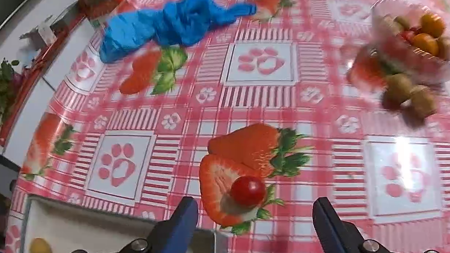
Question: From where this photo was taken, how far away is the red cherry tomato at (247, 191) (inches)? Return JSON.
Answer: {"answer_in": 5.7}

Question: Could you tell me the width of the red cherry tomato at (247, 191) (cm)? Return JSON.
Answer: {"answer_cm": 2.3}

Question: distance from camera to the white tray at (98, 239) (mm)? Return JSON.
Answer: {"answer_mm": 145}

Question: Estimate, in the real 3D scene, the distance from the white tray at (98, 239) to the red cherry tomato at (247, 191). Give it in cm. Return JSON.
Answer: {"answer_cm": 13.8}

